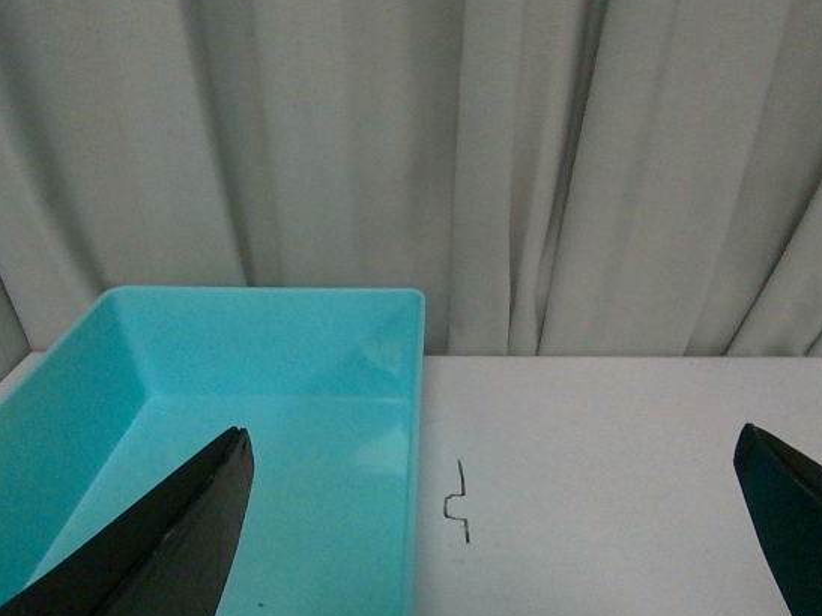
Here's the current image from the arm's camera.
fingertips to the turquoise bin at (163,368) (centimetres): 44.6
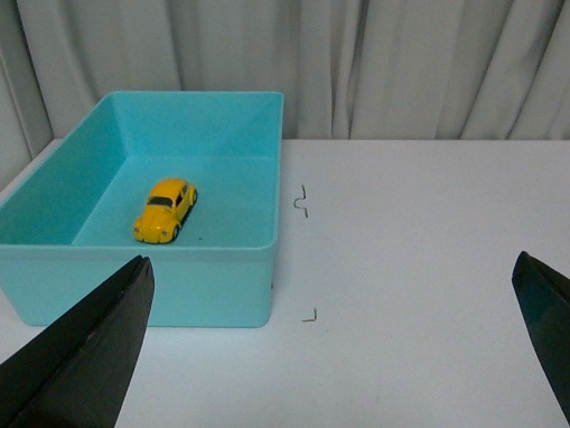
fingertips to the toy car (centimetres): 39.9
